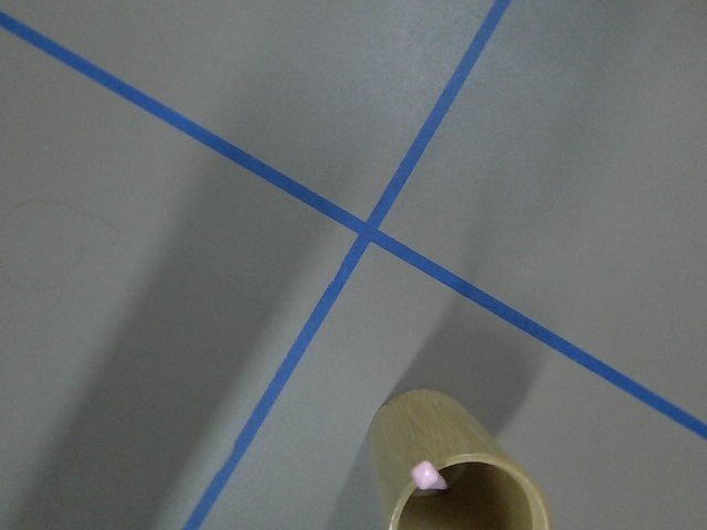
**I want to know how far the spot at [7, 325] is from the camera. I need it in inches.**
14.2 inches

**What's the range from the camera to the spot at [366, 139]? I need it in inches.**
14.6 inches

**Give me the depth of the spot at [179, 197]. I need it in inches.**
14.4 inches

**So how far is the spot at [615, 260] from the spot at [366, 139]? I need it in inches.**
8.0 inches

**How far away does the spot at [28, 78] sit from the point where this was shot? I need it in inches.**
14.3 inches

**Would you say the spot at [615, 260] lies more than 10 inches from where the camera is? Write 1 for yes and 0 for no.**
1

